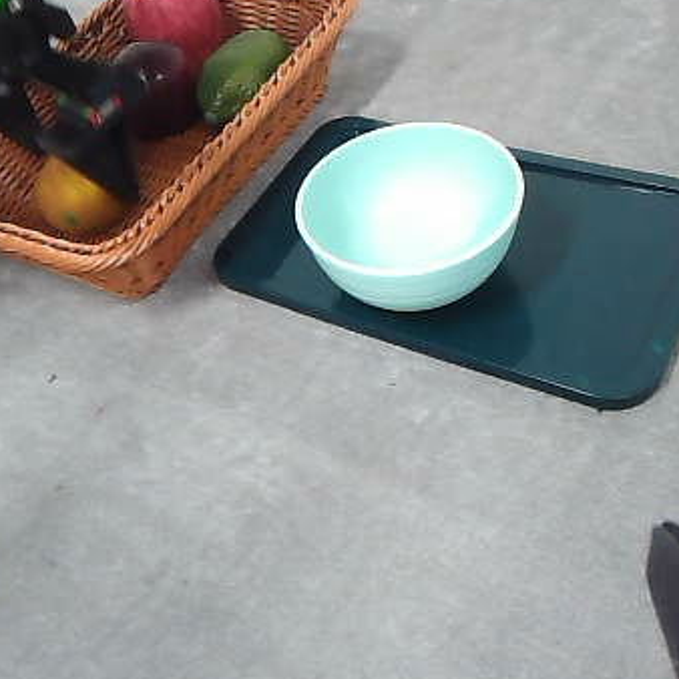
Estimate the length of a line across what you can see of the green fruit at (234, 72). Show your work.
Physical span ≈ 7.1 cm
Edges: (201, 106), (275, 32)
Apparent span = √((275 − 201)² + (106 − 32)²) = 105 px
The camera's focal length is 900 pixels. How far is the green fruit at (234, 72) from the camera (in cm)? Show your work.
Depth = focal length × physical span / apparent span = 900 × 7.1 / 105 = 60.9 cm
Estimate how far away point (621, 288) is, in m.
0.476
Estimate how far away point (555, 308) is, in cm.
47.7
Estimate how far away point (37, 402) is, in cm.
50.7
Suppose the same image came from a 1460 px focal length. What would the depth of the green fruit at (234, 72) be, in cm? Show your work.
Depth = focal length × physical span / apparent span = 1460 × 7.1 / 105 = 98.7 cm
